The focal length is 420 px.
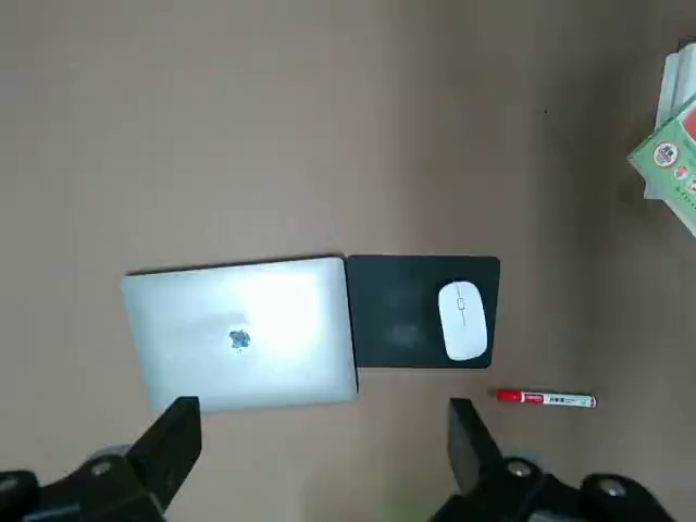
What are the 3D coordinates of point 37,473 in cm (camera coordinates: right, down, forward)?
(-48.7, 32.3, 65.4)

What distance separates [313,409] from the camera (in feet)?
2.04

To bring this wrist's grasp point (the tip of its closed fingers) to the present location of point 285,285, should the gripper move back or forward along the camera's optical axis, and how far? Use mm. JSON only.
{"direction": "forward", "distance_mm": 415}

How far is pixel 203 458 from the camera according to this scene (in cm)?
64.5

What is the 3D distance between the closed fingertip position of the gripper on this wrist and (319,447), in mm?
532

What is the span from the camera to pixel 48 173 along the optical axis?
0.55 meters

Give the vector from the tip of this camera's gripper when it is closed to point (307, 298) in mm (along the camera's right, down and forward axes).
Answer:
(-50, -8, 419)

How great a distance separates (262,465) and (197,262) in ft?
1.08

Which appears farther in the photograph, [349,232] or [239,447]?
[239,447]

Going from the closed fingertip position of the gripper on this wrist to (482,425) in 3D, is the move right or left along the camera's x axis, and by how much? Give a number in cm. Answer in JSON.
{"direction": "right", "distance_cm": 4.5}

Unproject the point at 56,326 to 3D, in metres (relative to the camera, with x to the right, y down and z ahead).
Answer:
(-0.420, 0.085, 0.598)

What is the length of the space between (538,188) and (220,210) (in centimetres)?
41.9

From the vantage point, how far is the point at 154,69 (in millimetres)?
519

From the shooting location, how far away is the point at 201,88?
524 mm

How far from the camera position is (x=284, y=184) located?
550 mm

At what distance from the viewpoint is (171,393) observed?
0.61 metres

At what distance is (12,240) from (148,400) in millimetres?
289

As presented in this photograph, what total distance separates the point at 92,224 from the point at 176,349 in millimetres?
204

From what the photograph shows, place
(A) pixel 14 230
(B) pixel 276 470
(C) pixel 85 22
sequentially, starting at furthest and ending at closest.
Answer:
1. (B) pixel 276 470
2. (A) pixel 14 230
3. (C) pixel 85 22

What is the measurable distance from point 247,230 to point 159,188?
126mm

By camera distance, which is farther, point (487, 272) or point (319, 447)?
point (319, 447)

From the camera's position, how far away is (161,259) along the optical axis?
0.57m

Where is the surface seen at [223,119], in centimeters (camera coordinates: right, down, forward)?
(-16.0, -18.7, 53.2)

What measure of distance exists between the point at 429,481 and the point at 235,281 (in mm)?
425

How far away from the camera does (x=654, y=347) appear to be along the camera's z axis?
0.59 meters

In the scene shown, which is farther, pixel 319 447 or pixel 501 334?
pixel 319 447

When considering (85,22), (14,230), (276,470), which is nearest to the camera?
(85,22)
